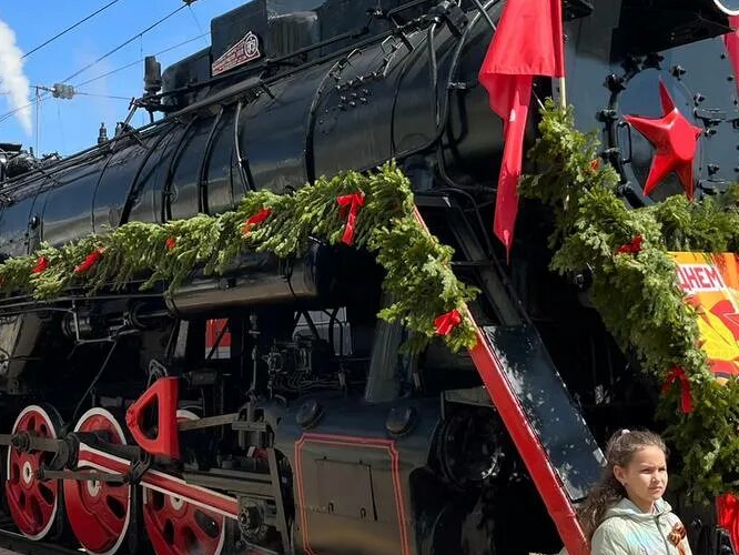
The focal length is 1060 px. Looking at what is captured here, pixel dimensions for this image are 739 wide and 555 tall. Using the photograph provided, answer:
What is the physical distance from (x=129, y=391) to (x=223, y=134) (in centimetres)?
223

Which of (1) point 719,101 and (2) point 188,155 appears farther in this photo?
(2) point 188,155

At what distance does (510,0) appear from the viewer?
4.75 metres

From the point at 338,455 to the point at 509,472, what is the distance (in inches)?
32.9

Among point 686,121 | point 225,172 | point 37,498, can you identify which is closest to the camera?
point 686,121

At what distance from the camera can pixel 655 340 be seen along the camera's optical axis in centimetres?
448

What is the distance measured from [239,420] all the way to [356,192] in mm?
1932

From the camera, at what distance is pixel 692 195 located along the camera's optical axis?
5751 millimetres

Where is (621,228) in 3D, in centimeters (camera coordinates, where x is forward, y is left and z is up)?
(466, -109, 22)

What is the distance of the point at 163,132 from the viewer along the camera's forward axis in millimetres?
8249

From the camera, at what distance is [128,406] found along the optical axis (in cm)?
783

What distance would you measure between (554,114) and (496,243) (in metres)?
0.74

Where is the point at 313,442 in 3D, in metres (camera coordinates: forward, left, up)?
(5.42, 0.29, -0.83)

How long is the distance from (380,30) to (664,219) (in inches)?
90.8

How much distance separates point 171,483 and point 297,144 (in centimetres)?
249

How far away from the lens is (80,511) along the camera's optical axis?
8403 millimetres

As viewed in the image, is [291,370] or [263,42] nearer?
[291,370]

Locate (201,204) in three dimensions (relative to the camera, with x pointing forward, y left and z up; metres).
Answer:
(7.25, 1.17, 0.50)

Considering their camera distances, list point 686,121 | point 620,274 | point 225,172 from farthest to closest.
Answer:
1. point 225,172
2. point 686,121
3. point 620,274

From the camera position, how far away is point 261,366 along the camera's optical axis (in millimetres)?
6611

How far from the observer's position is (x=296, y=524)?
18.6ft

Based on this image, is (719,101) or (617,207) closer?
(617,207)

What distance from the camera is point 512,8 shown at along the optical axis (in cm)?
475
